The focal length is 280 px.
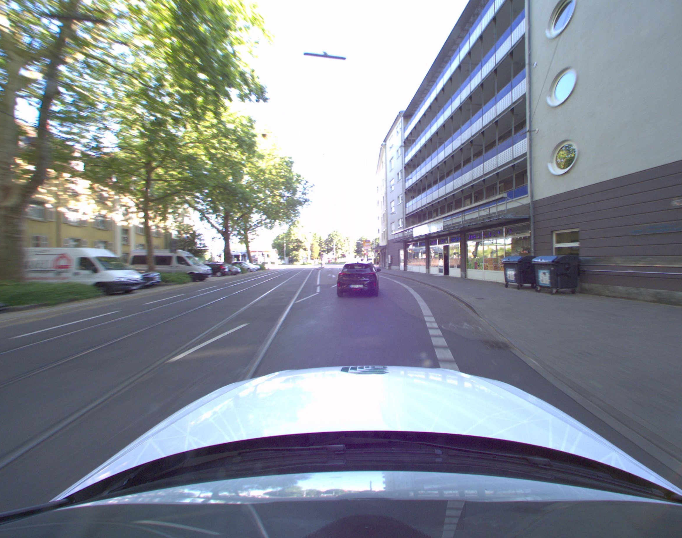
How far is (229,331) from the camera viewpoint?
21.3ft

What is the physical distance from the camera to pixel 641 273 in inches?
312

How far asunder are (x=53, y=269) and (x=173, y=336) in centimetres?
1302

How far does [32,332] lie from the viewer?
733 centimetres

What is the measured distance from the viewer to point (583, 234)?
382 inches

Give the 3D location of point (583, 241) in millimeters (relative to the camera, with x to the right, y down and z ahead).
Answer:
(8874, -1009, 9717)

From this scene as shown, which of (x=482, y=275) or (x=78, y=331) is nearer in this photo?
(x=78, y=331)

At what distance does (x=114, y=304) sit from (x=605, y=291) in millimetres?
18306

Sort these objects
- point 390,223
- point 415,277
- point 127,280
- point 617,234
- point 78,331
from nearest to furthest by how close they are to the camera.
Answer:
point 78,331 → point 617,234 → point 127,280 → point 415,277 → point 390,223

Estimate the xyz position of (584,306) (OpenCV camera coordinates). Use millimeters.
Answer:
(6846, 1047, 7547)

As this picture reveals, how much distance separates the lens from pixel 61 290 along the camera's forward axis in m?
12.3

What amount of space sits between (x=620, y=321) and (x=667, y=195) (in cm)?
441

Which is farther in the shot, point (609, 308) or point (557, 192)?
point (557, 192)

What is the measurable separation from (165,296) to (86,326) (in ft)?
22.8

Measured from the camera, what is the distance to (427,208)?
27.2 metres

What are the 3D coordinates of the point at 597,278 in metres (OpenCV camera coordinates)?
(8.97, 0.34, 9.29)

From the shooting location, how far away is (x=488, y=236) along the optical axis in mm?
18600

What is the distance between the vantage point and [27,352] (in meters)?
5.49

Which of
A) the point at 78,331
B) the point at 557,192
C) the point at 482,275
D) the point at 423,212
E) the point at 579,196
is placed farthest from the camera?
the point at 423,212

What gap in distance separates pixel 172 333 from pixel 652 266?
42.0ft

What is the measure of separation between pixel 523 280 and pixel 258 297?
37.0 ft

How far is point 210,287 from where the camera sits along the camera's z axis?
1834 cm

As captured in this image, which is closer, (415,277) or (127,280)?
(127,280)
